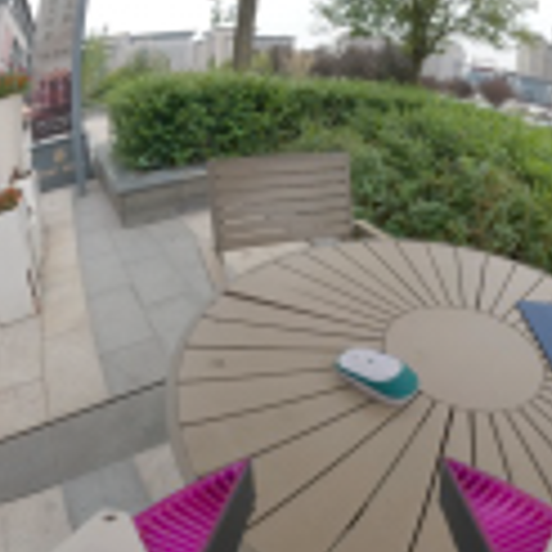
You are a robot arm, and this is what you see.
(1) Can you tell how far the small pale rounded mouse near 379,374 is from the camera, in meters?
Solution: 0.43 m.
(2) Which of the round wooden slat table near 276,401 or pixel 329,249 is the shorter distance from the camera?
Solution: The round wooden slat table near 276,401.
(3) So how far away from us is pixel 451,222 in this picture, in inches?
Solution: 83 in.
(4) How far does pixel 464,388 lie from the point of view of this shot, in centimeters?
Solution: 43 cm.
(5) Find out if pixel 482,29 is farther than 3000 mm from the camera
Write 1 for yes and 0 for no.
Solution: 1
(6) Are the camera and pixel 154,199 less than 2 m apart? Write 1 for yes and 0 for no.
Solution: 0
